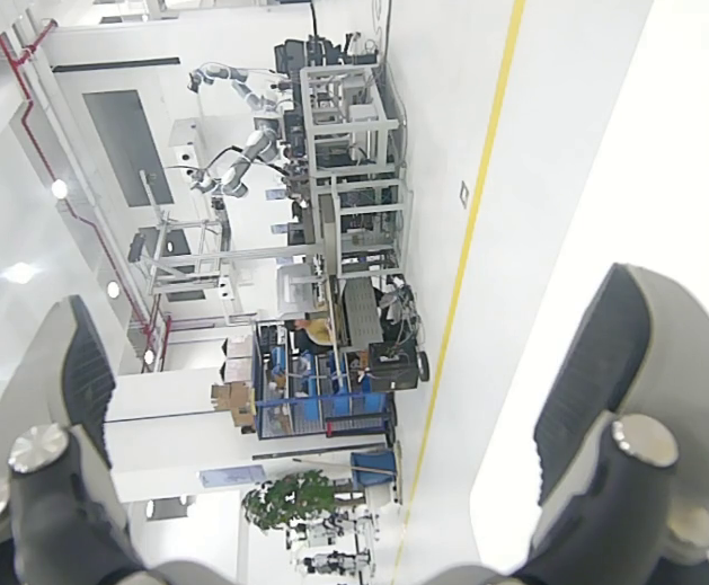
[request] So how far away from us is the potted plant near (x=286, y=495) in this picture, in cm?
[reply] The potted plant near (x=286, y=495) sits about 608.9 cm away.
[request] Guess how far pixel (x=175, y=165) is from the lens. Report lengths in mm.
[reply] Maybe 7031 mm.
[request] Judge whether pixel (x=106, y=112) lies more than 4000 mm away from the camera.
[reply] yes
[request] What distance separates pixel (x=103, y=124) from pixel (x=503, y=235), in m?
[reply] About 6.574 m apart.
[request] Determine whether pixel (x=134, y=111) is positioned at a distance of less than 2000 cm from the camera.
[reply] yes
